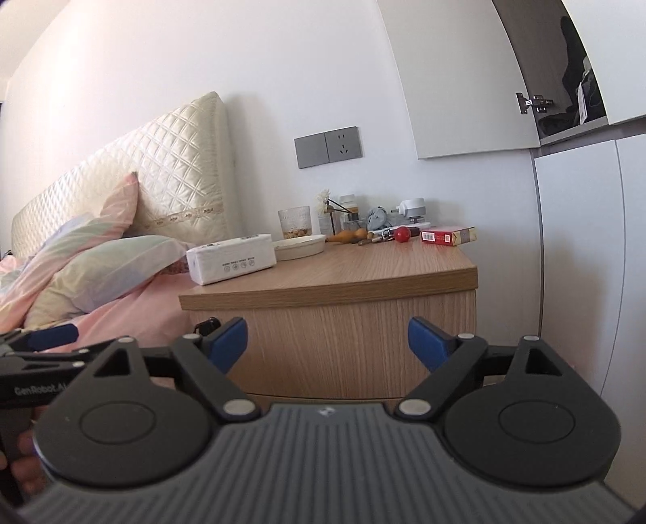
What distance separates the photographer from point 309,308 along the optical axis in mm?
350

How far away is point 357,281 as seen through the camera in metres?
0.322

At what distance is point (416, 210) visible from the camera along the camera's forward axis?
0.671 m

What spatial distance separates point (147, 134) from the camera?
72.8 cm

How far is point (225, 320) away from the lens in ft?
1.273

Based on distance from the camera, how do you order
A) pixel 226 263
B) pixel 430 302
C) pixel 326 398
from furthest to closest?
pixel 226 263 > pixel 326 398 > pixel 430 302

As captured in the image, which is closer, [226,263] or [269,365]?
[269,365]

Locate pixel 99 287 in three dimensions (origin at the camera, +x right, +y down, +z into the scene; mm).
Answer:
(-411, 69, 423)

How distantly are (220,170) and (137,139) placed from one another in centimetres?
33.7

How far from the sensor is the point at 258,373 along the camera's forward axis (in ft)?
1.286

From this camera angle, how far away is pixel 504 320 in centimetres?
72.5

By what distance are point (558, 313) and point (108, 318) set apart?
0.960 metres

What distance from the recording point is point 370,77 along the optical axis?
69.3 centimetres

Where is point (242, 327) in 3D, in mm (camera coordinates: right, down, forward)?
(-37, 34, 124)

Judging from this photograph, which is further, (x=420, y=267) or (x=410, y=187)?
(x=410, y=187)

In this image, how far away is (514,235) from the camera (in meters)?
0.682

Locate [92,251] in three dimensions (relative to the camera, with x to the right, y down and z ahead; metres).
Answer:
(-0.461, 0.005, 0.453)

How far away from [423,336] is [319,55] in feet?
2.710

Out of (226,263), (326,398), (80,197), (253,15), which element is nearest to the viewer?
(326,398)

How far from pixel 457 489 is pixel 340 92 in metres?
0.821

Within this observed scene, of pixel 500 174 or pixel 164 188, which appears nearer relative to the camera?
pixel 500 174

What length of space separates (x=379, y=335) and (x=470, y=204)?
1.700ft

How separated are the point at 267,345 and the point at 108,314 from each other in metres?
0.274
